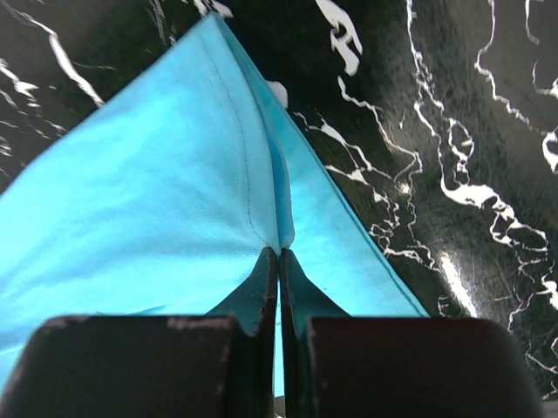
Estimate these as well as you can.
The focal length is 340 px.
Ranking point (508,195) and point (10,229) by depth, the farther comes out as point (10,229).
Ranking point (150,340) and point (26,113) by depth, the farther comes out as point (26,113).
Ranking point (98,197) and point (381,127) by depth, the farther comes out as point (98,197).
As the crow flies, point (381,127) to point (98,197) is 19.2 cm.
The Euclidean distance from point (413,131) to point (508,195) measures 7.3 cm.
The distance from the camera to point (413,131) is 19.2 cm.
Going straight from point (150,340) to point (26,113) covers 25.1 cm.
